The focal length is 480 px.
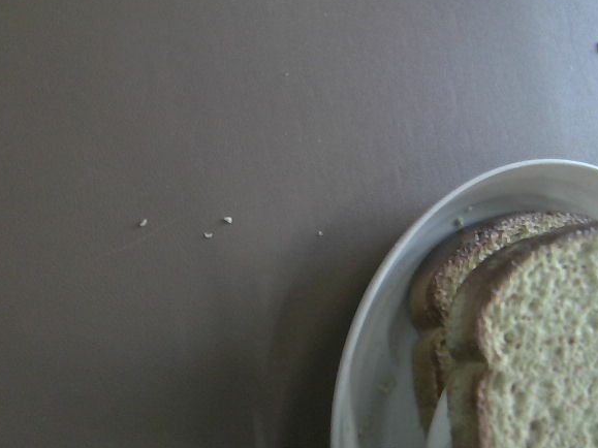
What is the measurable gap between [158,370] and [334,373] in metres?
0.063

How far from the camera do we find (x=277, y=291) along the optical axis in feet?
0.574

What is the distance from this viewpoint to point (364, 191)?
190 millimetres

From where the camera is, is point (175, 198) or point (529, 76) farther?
point (529, 76)

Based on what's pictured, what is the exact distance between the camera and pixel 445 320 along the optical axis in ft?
0.556

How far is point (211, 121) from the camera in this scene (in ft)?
0.568

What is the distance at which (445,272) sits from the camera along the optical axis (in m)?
0.173

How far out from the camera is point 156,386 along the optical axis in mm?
160

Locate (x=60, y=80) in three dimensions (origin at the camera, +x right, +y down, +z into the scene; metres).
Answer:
(-0.078, -0.047, 0.159)

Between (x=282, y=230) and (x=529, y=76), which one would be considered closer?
(x=282, y=230)

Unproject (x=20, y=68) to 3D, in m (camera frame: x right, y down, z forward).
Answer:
(-0.090, -0.050, 0.155)

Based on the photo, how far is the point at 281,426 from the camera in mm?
171

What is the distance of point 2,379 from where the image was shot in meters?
0.146

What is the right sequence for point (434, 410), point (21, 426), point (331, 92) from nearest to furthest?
point (21, 426) → point (434, 410) → point (331, 92)

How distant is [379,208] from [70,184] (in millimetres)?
112

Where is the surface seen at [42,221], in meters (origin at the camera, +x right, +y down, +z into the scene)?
(-0.081, -0.001, 0.153)

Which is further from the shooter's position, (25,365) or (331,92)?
(331,92)

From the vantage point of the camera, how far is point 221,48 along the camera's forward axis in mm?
177

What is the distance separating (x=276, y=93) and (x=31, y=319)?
113 mm

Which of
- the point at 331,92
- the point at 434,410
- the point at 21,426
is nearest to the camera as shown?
the point at 21,426

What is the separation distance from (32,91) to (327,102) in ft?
0.337

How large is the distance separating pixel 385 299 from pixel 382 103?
0.080 meters

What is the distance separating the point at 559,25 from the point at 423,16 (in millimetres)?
78
